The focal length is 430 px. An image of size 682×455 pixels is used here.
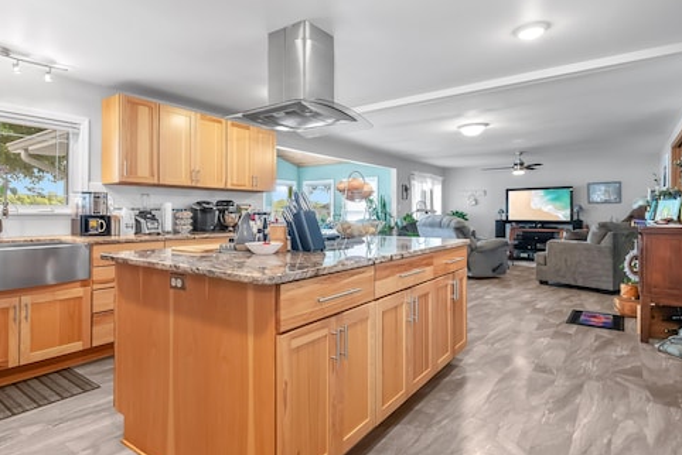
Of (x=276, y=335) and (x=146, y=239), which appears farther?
(x=146, y=239)

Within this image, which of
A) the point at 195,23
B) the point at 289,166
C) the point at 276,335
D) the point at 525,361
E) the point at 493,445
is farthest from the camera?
the point at 289,166

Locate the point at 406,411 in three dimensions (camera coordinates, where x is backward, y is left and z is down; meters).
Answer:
(-2.41, -0.36, 1.03)

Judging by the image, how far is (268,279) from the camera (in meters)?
1.35

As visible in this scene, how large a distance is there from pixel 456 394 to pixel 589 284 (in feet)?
14.8

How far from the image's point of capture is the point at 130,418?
6.38 ft

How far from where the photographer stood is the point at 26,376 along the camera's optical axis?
277 cm

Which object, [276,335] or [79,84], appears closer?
[276,335]

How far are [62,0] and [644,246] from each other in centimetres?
466

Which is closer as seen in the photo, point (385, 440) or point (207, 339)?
point (207, 339)

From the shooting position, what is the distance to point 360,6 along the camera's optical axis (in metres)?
2.57

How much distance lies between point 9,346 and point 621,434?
3583 millimetres

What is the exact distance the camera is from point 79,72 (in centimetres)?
340

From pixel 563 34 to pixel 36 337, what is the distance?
4.18 metres

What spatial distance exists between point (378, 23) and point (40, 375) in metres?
3.35

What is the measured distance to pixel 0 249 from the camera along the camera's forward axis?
8.48ft

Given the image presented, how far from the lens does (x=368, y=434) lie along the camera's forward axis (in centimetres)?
214

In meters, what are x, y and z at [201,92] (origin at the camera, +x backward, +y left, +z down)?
(-4.15, 1.40, -1.35)

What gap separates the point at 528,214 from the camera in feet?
34.2

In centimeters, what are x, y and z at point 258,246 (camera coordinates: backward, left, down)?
(-199, 40, 9)

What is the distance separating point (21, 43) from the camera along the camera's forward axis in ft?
9.16

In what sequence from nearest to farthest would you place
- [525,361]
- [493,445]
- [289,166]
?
[493,445], [525,361], [289,166]

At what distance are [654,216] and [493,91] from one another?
2.05 m
